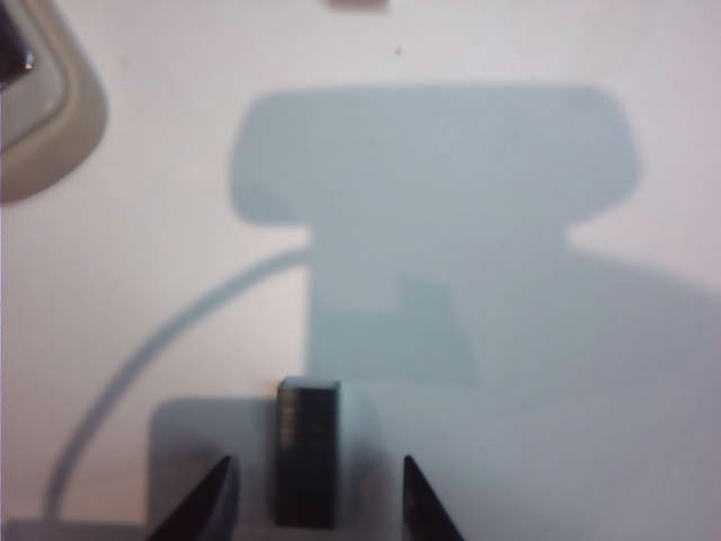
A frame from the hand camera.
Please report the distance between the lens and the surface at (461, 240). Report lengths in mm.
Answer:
Its depth is about 106 millimeters.
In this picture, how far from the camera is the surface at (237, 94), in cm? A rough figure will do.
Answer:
Approximately 11 centimeters.
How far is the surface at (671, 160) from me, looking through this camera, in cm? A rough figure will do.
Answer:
About 10 centimeters from the camera.
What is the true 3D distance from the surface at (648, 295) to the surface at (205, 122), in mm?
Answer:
~98 millimeters
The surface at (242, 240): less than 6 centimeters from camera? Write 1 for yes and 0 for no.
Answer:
0
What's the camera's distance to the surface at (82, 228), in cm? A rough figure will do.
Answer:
Roughly 11 centimeters from the viewpoint.
